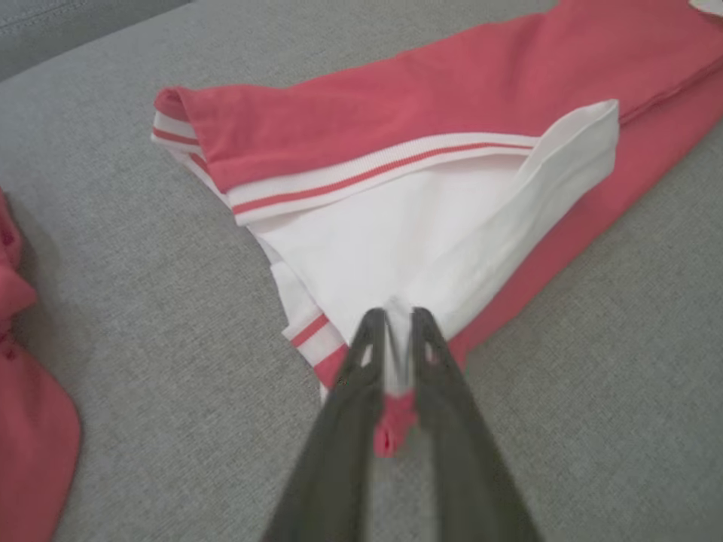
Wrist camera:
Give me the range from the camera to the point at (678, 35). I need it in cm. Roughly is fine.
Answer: 22 cm
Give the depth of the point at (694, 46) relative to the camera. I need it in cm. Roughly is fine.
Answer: 22 cm
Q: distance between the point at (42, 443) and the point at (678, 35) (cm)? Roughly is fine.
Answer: 40 cm
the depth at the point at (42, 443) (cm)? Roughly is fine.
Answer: 13 cm
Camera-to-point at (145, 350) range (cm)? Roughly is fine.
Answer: 15 cm
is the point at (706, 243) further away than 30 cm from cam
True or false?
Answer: False
